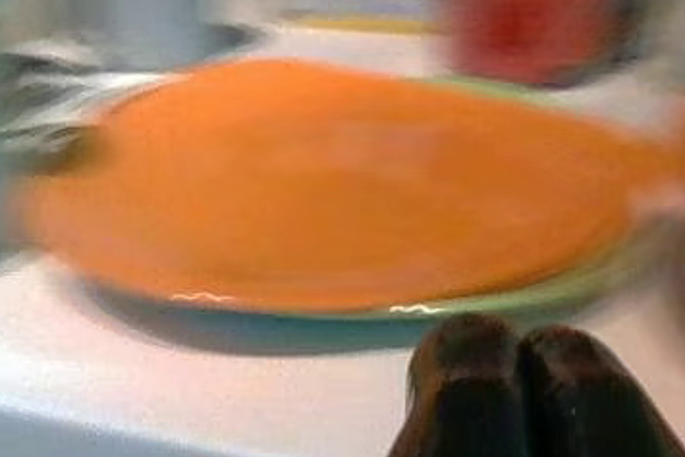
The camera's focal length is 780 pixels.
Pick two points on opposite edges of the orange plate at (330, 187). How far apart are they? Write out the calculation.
Actual span: about 20.5 cm
Endpoints: (57, 173), (639, 203)
Apparent span = sqrt((639 - 57)^2 + (203 - 173)^2) = 583 px
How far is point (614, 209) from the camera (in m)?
0.272
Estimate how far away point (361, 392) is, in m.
0.209
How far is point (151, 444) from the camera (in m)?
0.191
